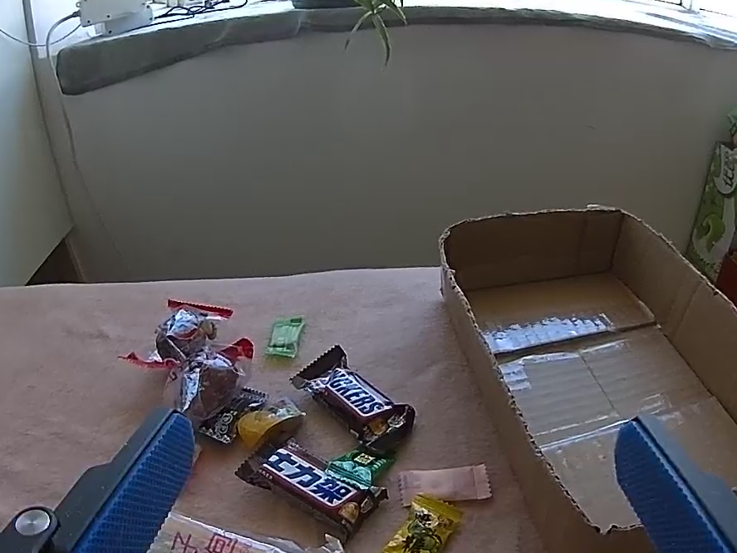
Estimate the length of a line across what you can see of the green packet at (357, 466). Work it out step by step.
Real span ≈ 2.8 cm
Edges: (332, 459), (382, 473)
Span in pixels = √((382 − 332)² + (473 − 459)²) = 52 px
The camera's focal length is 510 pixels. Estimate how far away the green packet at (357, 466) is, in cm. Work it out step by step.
Distance from the camera = focal length × real span / span in pixels = 510 × 2.8 / 52 = 27.5 cm
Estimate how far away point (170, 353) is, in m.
0.326
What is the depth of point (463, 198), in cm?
82.9
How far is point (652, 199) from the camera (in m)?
0.857
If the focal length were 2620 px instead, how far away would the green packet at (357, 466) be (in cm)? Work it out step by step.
Distance from the camera = focal length × real span / span in pixels = 2620 × 2.8 / 52 = 141.1 cm
